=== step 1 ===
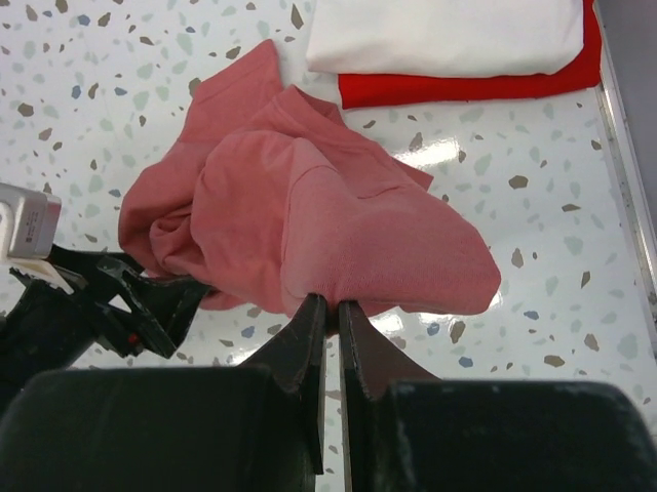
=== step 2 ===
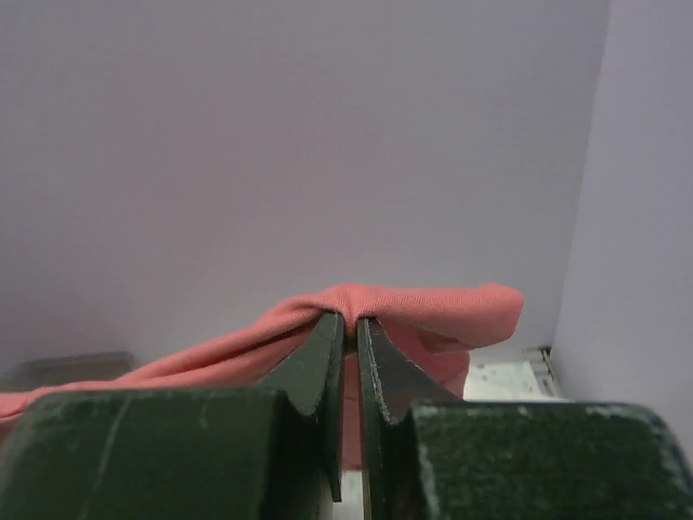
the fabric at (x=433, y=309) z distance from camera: 15.3 centimetres
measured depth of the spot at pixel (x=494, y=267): 74.6 centimetres
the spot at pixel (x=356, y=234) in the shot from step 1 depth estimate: 15.4 centimetres
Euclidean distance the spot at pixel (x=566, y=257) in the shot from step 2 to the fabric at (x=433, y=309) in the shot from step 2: 67.0 centimetres
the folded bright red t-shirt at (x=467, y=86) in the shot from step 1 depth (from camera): 39.5 centimetres
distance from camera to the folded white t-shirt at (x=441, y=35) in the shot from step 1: 36.0 centimetres
